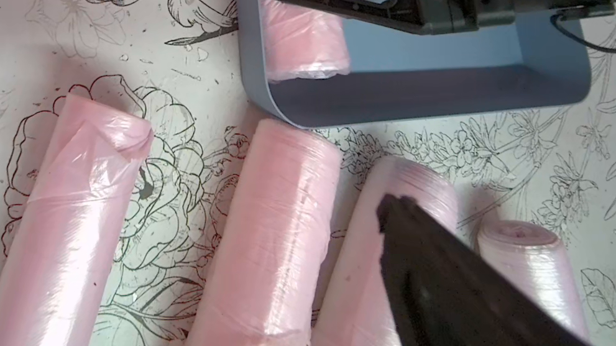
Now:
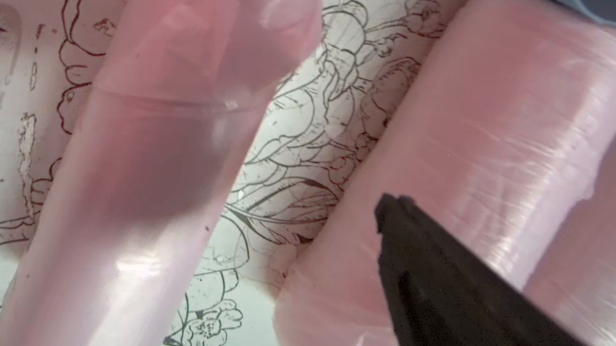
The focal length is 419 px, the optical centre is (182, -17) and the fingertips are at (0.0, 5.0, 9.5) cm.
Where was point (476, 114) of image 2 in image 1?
[256, 195]
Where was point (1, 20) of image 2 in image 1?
out of view
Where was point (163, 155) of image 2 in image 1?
[65, 230]
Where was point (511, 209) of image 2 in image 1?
[279, 248]
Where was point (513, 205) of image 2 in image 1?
[279, 245]
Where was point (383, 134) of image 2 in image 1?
[224, 231]
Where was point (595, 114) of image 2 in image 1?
[310, 180]
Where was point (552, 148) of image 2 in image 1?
[291, 204]
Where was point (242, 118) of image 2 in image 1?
[109, 202]
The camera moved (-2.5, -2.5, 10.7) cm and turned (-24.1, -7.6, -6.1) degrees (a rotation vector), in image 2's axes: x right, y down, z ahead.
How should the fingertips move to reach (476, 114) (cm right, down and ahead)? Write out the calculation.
Match in image 1: (256, 195)
Lens distortion: small
Corrected for the turn = (256, 195) rotated by (24.1, 7.6, 6.1) degrees = (291, 15)
Shift in x = 291 − 476 = -185 px
Pixels from centre = 291 − 182 = 109 px
Depth = (focal length × move right − pixels from centre × move ahead) ÷ shift = (419 × (-2.5) − 109 × 10.7) ÷ (-185) = (-1047.5 − 1166.3) ÷ (-185) = -2213.8 ÷ (-185) = 12.0 cm
Right of the camera ≈ 8.4 cm
Down from the camera ≈ 3.5 cm
From the fingertips = (right, down, depth) − fingertips = (8.4, 3.5, 12.0) − (0.0, 5.0, 9.5) = (8.4, -1.5, 2.5) cm
Between the fingers? no
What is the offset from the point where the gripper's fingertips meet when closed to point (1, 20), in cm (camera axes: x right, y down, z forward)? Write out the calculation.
Match in image 1: out of view, so can't triangulate
Depth ≈ 12.5 cm
Right of the camera = (x − centre x) × depth ÷ focal length = (1 − 182) × 12.5 ÷ 419 = -5.4 cm
Down from the camera = (y − centre y) × depth ÷ focal length = (20 − (-17)) × 12.5 ÷ 419 = 1.1 cm
From the fingertips = (right, down, depth) − fingertips = (-5.4, 1.1, 12.5) − (0.0, 5.0, 9.5) = (-5.4, -3.9, 3.0) cm
Between the fingers? no
